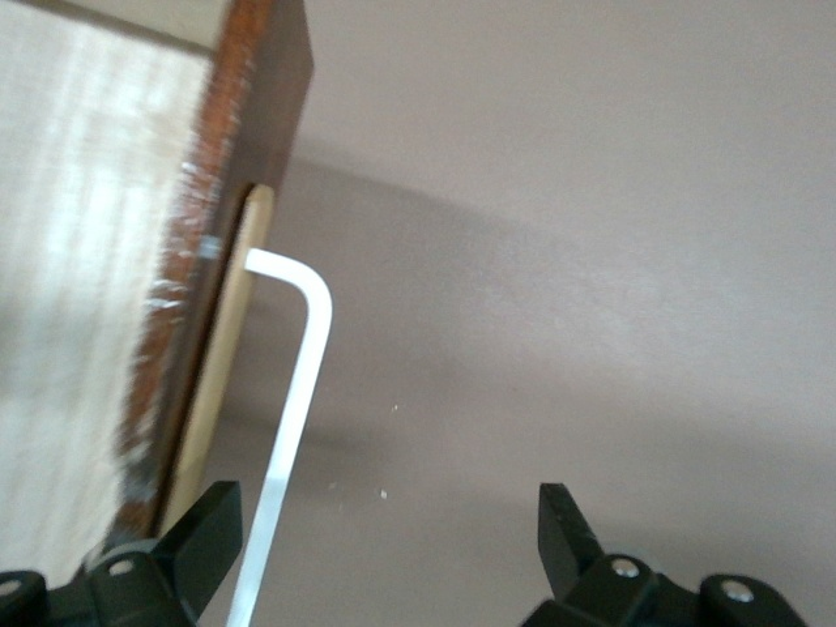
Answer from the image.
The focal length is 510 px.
Relative to the jaws, the side-to-side position of the white bar at (289, 404) is 2.8 centimetres to the left.
The white bar at (289, 404) appears at a camera distance of 14.8 centimetres.
